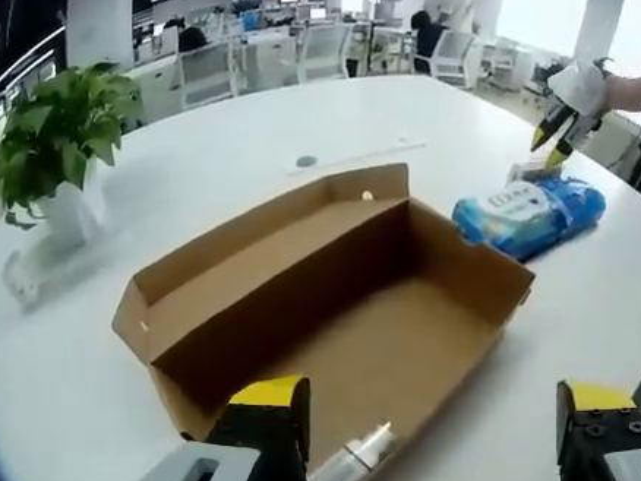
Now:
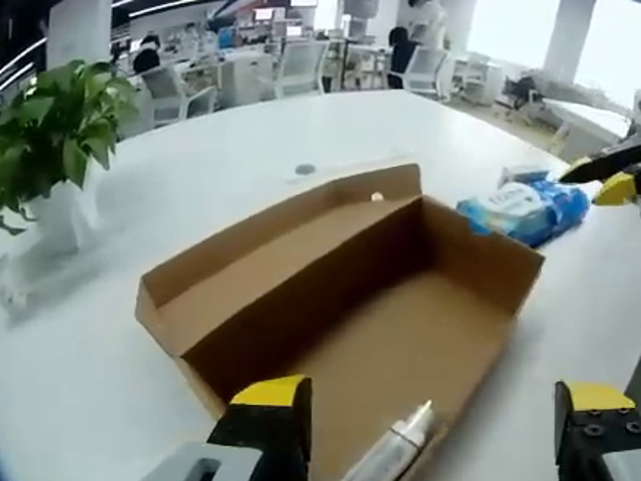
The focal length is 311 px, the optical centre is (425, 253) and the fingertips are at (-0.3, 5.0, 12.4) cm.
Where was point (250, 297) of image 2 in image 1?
[225, 303]
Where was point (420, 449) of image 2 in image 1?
[371, 469]
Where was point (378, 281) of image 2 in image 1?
[363, 286]
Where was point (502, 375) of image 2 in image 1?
[481, 388]
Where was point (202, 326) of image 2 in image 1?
[175, 333]
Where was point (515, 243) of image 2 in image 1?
[503, 255]
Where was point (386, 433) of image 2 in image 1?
[340, 450]
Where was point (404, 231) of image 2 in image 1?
[389, 236]
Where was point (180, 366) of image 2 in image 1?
[151, 373]
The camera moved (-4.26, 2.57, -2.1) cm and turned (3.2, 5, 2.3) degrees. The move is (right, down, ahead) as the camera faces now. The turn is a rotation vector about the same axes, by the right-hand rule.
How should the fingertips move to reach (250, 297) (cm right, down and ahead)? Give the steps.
Match in image 1: (225, 303)
Lens distortion: too large to triangulate
Depth by eye ~ 20.0 cm
Right of the camera ~ -12.8 cm
Down from the camera ~ 3.2 cm
Offset = (right, down, depth) - fingertips = (-12.8, 3.2, 20.0) - (-0.3, 5.0, 12.4) = (-12.5, -1.8, 7.6) cm
Between the fingers? no
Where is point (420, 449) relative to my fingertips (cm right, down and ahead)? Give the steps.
Match in image 1: (371, 469)
Lens distortion: too large to triangulate
Depth by eye ~ 19.4 cm
Right of the camera ~ -0.4 cm
Down from the camera ~ 14.3 cm
Offset = (right, down, depth) - fingertips = (-0.4, 14.3, 19.4) - (-0.3, 5.0, 12.4) = (-0.1, 9.3, 7.0) cm
Between the fingers? no
